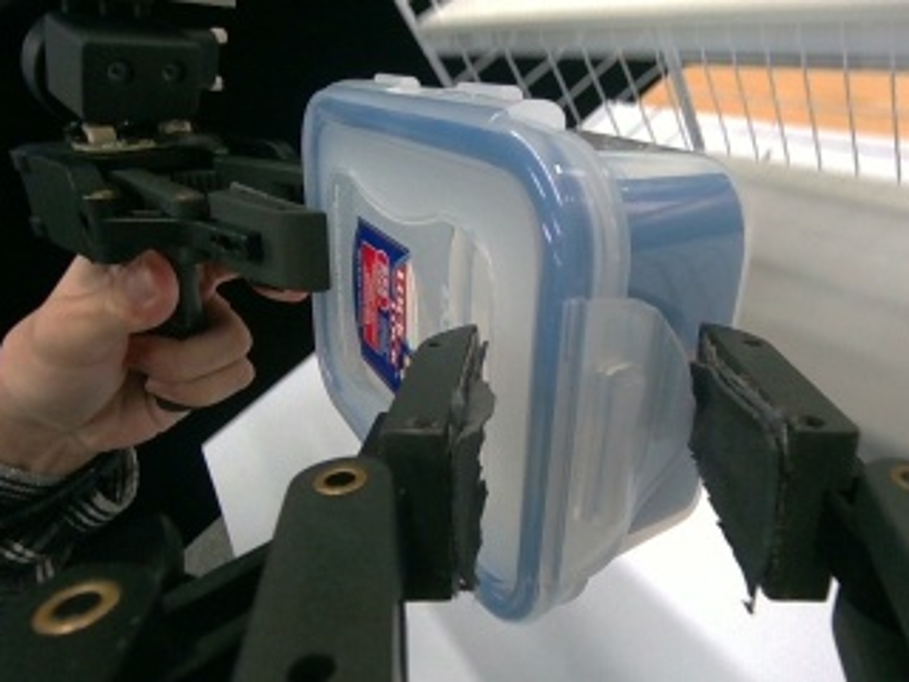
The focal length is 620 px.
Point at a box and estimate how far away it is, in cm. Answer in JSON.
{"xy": [535, 234], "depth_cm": 8.8}
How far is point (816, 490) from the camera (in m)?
0.073
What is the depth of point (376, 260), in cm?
16.0
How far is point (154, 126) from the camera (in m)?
0.225
